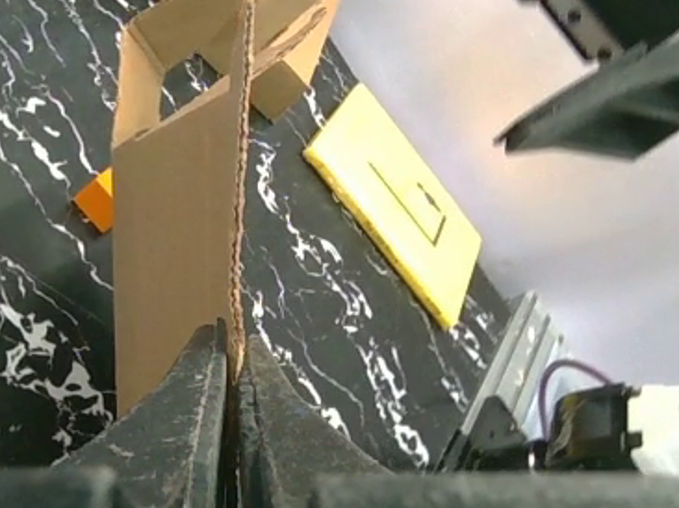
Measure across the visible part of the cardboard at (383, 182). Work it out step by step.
Physical size: about 21.4 cm
Edge pixels: (332, 117), (466, 285)
Apparent size = sqrt((466 - 332)^2 + (285 - 117)^2) = 215 px
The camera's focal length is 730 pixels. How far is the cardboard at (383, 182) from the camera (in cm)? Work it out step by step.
Depth = focal length * physical size / apparent size = 730 * 21.4 / 215 = 72.7 cm
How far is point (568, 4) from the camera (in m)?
0.290
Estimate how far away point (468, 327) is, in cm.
72.0
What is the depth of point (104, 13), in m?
0.542
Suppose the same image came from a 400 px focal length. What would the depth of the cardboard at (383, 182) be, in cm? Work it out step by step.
Depth = focal length * physical size / apparent size = 400 * 21.4 / 215 = 39.8 cm
